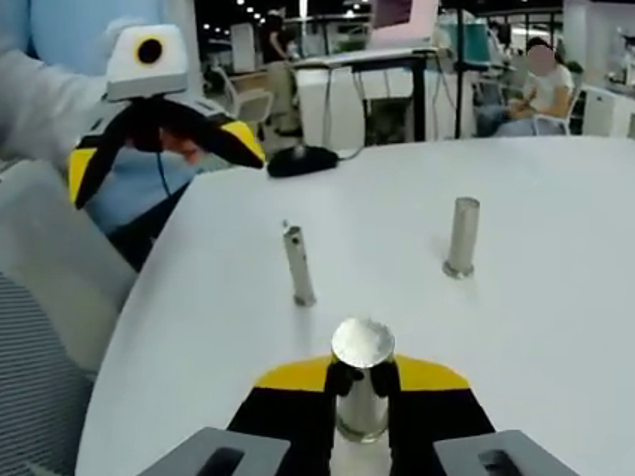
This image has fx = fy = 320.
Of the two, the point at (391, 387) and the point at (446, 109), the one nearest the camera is the point at (391, 387).
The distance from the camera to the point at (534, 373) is 15 cm.
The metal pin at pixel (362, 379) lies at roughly 10 cm from the camera.
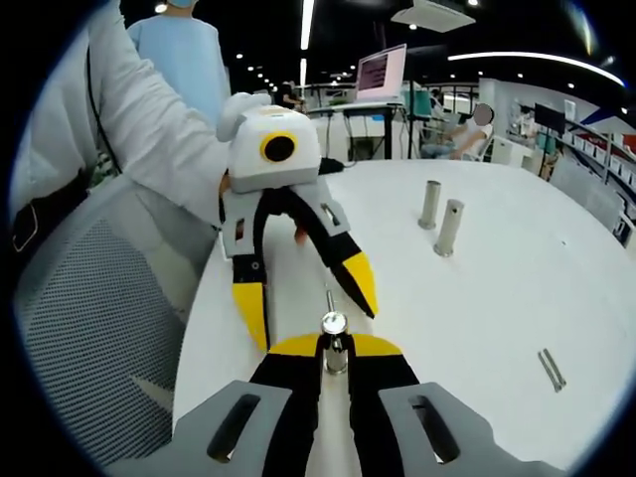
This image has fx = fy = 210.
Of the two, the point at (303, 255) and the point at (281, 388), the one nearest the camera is the point at (281, 388).
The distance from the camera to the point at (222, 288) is 20 cm.
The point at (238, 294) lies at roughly 13 cm from the camera.
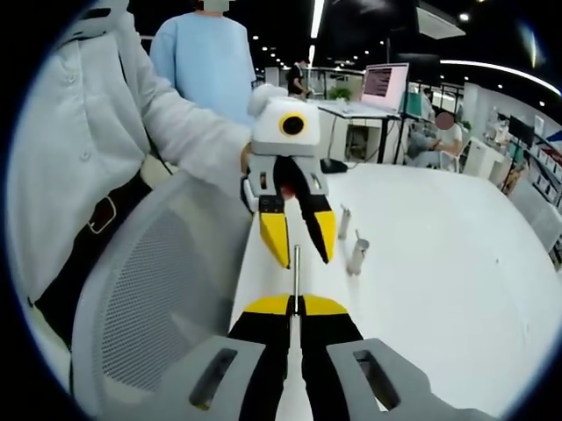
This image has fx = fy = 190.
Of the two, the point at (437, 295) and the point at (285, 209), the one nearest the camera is the point at (437, 295).
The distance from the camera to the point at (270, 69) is 414 cm.
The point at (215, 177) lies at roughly 29 cm from the camera.
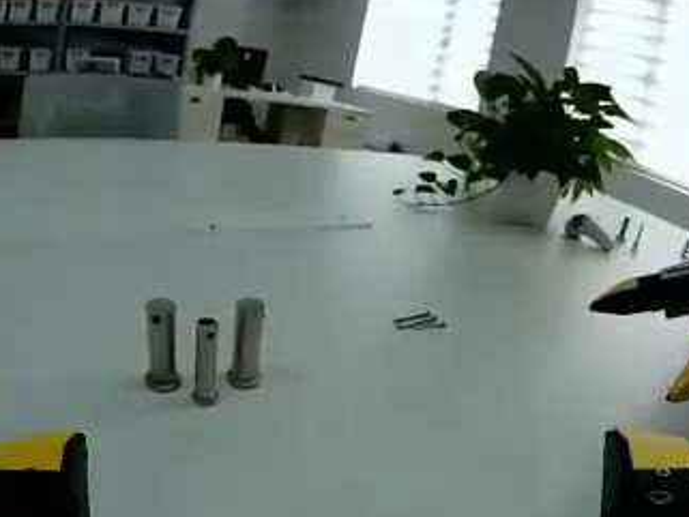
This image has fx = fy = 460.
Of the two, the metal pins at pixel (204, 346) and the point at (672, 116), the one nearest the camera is the metal pins at pixel (204, 346).
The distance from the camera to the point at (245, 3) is 487 cm.
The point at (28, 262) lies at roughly 39 cm from the camera.
